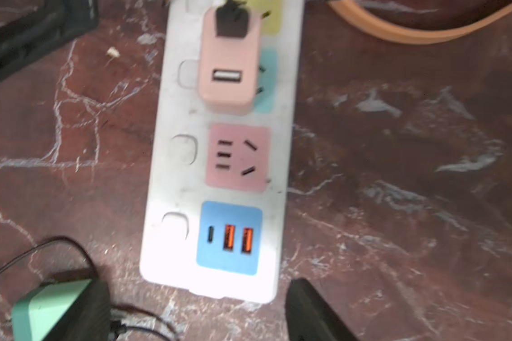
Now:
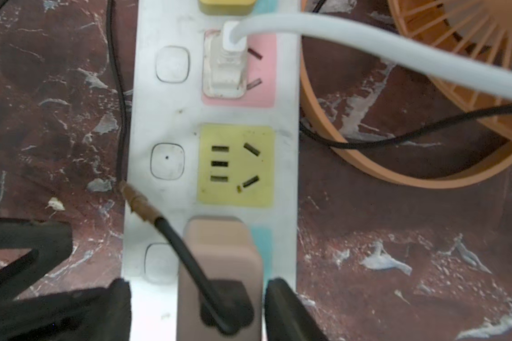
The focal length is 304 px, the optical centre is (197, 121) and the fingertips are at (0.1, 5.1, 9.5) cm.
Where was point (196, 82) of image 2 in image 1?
out of view
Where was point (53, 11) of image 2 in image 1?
out of view
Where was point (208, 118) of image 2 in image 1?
out of view
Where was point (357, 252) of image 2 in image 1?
[354, 97]
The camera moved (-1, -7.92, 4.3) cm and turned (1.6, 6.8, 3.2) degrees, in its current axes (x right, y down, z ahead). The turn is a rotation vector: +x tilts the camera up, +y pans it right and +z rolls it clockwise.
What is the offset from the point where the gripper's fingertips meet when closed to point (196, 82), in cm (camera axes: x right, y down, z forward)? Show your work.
Match in image 1: out of view, so can't triangulate
Depth by eye ~ 14.3 cm
Right of the camera = (x - centre x) * depth / focal length = (196 - 197) * 14.3 / 304 = 0.0 cm
Down from the camera = (y - centre y) * depth / focal length = (82 - 121) * 14.3 / 304 = -1.8 cm
From the fingertips = (right, down, depth) - fingertips = (0.0, -1.8, 14.3) - (0.1, 5.1, 9.5) = (-0.1, -6.9, 4.8) cm
Between the fingers? no
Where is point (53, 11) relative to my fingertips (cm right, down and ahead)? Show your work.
Match in image 1: out of view, so can't triangulate
Depth by eye ~ 17.9 cm
Right of the camera ~ -8.5 cm
Down from the camera ~ -6.1 cm
From the fingertips = (right, down, depth) - fingertips = (-8.5, -6.1, 17.9) - (0.1, 5.1, 9.5) = (-8.6, -11.2, 8.4) cm
Between the fingers? no
